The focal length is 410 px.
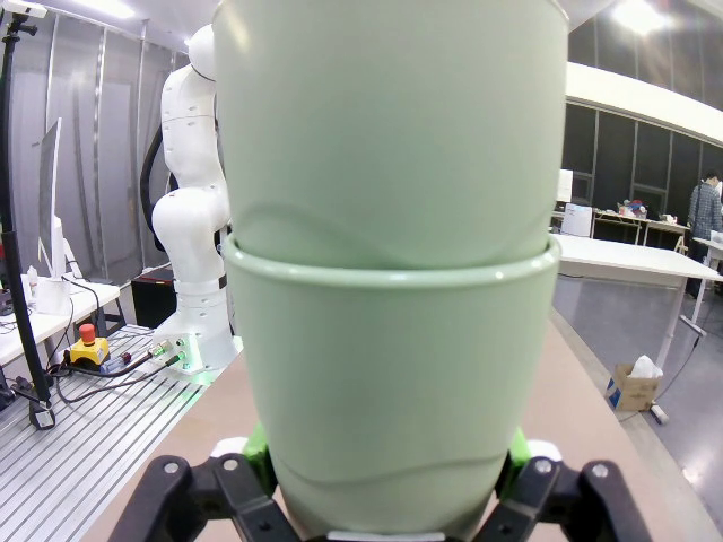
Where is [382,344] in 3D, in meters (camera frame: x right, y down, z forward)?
(0.004, 0.010, 0.065)

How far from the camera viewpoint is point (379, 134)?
56 millimetres

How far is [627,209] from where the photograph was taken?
525.9cm

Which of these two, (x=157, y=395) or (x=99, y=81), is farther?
(x=99, y=81)

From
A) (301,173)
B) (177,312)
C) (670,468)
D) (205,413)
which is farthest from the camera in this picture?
(670,468)

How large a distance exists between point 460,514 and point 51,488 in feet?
2.233

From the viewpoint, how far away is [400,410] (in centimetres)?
7.1

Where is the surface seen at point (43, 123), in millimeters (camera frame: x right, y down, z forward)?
(-2486, -1260, 2304)

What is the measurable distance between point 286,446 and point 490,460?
46mm

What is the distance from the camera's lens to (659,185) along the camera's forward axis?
5031 mm

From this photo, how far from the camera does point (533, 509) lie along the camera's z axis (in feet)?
0.246

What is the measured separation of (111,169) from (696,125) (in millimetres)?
7856

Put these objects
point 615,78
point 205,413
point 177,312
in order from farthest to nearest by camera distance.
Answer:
point 615,78, point 177,312, point 205,413

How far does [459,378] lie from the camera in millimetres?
69

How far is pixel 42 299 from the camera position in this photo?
829 millimetres

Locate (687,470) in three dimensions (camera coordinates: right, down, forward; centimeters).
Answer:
(166.6, 94.9, 142.5)

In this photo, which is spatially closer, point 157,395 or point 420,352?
point 420,352

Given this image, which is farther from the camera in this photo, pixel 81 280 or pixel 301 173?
pixel 81 280

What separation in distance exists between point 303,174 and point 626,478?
52.0 cm

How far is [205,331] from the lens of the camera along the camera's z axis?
0.838m

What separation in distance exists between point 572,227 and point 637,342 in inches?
89.48

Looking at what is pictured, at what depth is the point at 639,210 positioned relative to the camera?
5.210 metres

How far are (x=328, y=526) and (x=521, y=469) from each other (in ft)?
0.169
